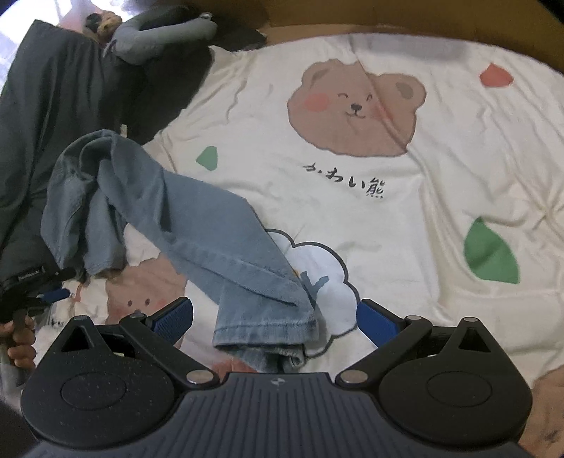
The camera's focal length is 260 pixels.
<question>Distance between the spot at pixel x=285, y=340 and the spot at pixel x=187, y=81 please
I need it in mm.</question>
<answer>About 518mm apart.</answer>
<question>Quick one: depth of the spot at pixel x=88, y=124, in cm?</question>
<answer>Looks like 49.2cm.</answer>
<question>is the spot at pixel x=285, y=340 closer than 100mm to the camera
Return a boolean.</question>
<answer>false</answer>
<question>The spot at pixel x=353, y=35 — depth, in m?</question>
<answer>Looks like 0.372m.</answer>
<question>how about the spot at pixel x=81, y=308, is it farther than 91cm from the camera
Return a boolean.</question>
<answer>false</answer>
